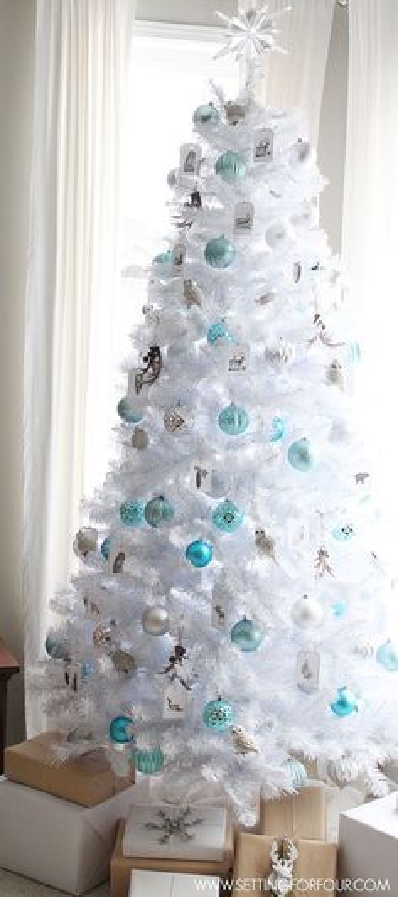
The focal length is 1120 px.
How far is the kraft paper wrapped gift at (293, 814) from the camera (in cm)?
265.8
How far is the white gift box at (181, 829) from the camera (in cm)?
264.6
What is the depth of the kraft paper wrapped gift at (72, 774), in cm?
277.3
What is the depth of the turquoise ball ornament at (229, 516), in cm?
259.0
